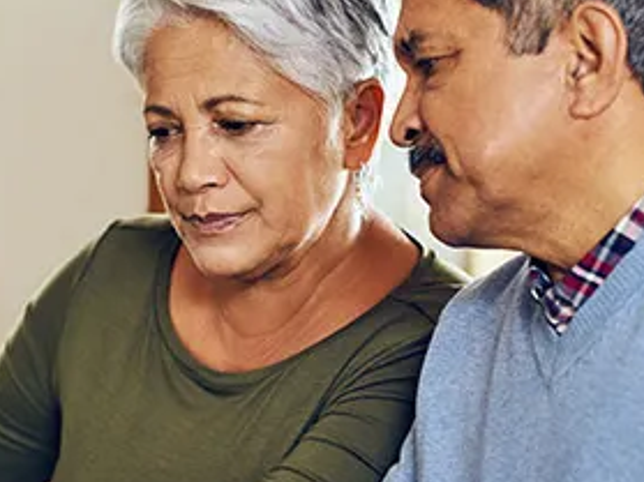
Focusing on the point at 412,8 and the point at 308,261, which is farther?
the point at 308,261

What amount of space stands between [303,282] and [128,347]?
216 mm

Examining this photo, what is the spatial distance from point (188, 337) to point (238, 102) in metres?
0.28

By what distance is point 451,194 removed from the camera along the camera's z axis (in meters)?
1.61

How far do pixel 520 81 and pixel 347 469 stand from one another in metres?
0.49

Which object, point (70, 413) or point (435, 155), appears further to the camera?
point (70, 413)

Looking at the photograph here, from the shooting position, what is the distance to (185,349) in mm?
2114

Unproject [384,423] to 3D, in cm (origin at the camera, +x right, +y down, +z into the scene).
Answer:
(6, 17, 193)

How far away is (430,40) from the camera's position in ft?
5.24

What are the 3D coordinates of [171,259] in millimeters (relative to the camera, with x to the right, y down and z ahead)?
(-158, 19, 2236)

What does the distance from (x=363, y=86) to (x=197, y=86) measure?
0.17 meters

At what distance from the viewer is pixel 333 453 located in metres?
1.91

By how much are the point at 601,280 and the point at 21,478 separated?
0.98 m

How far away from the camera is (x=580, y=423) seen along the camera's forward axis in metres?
1.51

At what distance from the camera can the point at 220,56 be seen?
198cm

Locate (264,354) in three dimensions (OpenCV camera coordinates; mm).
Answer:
(-56, 110, 2066)

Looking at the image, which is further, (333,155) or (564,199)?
(333,155)

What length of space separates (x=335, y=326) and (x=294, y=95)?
226 millimetres

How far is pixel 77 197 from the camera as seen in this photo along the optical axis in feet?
13.3

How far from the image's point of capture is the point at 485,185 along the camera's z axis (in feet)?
5.20

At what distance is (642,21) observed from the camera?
1.53m
